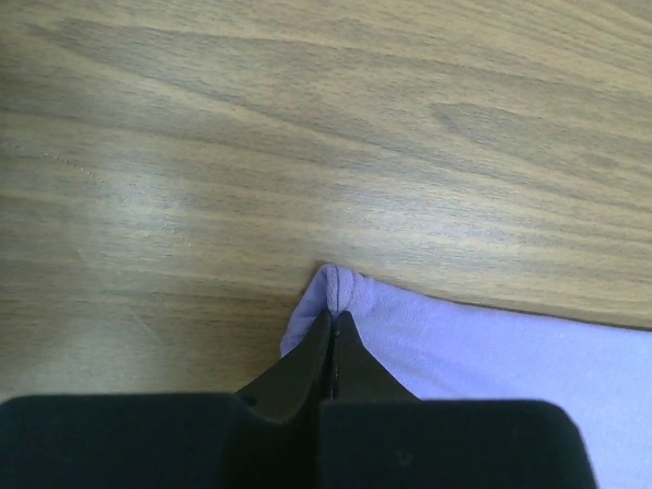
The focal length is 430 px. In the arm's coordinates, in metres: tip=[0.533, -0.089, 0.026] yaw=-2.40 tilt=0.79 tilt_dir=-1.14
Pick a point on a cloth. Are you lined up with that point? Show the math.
Cloth: at (626, 383)
Spot straight below the gripper: (336, 315)
Error right in the image ≈ 0.146 m
Error up in the image ≈ -0.048 m
Image right, in the arm's axes = (cos(yaw), sin(yaw)) = (cos(-2.40), sin(-2.40)) = (-0.737, -0.675)
Image up, in the arm's axes = (-sin(yaw), cos(yaw)) = (0.675, -0.737)
Move = error right * image right + error up * image up = 0.146 * (-0.737, -0.675) + (-0.048) * (0.675, -0.737) = (-0.140, -0.063) m
Target = tip + move = (0.533, -0.089) + (-0.140, -0.063) = (0.393, -0.152) m
Distance to move = sqrt((-0.140)^2 + (-0.063)^2) = 0.154 m
Lined up (within 0.02 m)? 0.154 >= 0.02, so no
